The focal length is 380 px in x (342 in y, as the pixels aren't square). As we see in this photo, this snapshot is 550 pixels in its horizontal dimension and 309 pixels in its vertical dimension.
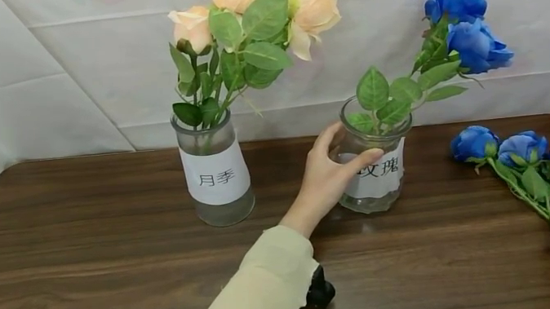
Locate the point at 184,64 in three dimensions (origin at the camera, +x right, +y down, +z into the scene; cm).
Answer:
(-9.8, -10.9, 42.1)

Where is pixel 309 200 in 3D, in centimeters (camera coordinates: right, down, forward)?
(4.1, 5.9, 45.3)

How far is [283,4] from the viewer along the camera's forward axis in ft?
1.220

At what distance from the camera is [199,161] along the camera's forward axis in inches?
18.80

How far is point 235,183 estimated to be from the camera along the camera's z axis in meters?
0.517

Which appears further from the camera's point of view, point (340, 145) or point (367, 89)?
point (340, 145)

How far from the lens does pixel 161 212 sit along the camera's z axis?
604mm

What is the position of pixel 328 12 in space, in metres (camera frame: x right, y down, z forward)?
(0.056, -0.167, 0.391)

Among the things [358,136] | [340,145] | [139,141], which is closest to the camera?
[358,136]

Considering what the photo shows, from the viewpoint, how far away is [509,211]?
1.841 ft

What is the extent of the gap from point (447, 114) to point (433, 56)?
286mm

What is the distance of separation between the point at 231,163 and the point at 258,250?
5.19 inches

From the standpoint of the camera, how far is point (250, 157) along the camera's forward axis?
25.96 inches

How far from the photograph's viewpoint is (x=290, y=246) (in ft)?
1.349

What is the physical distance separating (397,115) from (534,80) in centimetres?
33.9

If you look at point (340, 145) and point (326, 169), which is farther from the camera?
point (340, 145)

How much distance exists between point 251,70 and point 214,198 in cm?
20.1

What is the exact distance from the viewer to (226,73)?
430 mm

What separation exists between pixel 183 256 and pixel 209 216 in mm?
68

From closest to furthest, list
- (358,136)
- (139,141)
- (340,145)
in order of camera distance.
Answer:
(358,136)
(340,145)
(139,141)

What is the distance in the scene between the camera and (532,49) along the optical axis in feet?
1.832

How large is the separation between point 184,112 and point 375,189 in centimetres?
27.0
